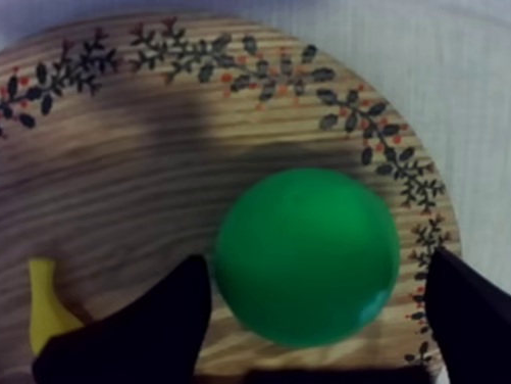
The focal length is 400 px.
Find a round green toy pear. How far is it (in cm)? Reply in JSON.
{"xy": [308, 249], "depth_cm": 12.9}
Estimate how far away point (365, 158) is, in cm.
18.2
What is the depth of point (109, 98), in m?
0.139
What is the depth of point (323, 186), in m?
0.134
